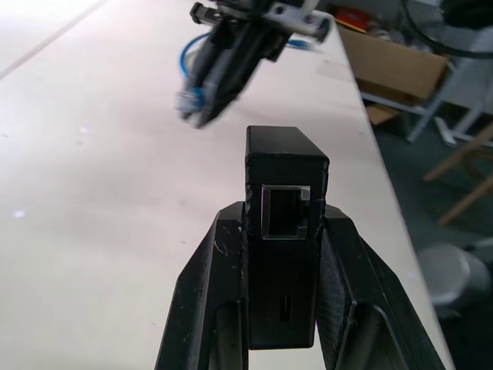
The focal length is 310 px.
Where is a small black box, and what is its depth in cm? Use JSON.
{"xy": [286, 173], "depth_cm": 7.5}
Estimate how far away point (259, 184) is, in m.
0.08
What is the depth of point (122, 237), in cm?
19.6
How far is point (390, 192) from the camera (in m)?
0.27
